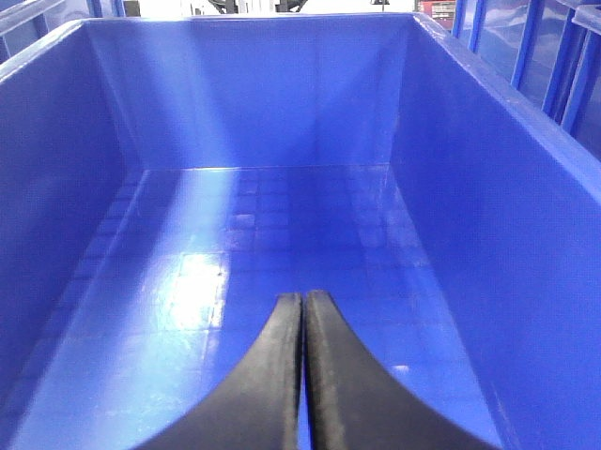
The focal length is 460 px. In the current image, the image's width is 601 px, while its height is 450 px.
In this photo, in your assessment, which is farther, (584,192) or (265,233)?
(265,233)

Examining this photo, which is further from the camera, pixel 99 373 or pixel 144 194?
pixel 144 194

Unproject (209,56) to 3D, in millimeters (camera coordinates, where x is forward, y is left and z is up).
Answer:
(479, 92, 156)

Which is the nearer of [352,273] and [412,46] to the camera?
[352,273]

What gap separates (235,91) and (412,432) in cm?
47.4

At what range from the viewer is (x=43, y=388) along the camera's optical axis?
1.031 feet

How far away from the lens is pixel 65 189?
15.88 inches

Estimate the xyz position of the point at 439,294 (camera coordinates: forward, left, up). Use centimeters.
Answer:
(38.0, -11.3, -7.0)

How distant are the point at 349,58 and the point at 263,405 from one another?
18.00 inches

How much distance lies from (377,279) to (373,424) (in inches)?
13.40

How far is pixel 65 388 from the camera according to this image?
1.030 feet

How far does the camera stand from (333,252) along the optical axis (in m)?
0.427

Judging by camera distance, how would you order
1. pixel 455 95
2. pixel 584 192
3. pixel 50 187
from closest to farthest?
pixel 584 192 → pixel 455 95 → pixel 50 187

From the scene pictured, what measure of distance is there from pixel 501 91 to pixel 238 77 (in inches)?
11.12

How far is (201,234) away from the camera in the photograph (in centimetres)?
45.2

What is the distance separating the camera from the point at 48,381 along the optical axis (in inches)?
12.56

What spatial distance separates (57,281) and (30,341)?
56 millimetres

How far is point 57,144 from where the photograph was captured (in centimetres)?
39.3

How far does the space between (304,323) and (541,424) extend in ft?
0.675

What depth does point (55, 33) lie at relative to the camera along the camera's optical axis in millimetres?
422

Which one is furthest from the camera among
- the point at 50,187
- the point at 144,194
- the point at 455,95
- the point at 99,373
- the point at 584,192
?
the point at 144,194

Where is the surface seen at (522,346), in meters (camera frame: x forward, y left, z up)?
(0.257, -0.122, -0.075)

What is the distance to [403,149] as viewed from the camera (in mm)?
495
